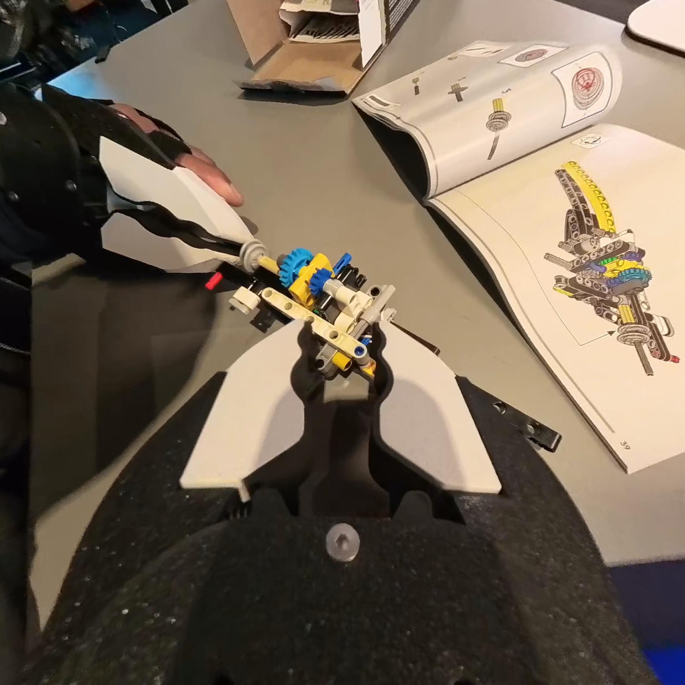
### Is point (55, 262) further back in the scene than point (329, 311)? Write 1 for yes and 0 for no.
1

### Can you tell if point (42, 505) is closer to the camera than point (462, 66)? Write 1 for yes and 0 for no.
1

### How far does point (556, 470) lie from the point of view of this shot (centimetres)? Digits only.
13.5

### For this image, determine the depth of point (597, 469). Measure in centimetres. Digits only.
13.2

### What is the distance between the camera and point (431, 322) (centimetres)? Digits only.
17.6

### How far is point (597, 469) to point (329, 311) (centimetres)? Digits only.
14.4

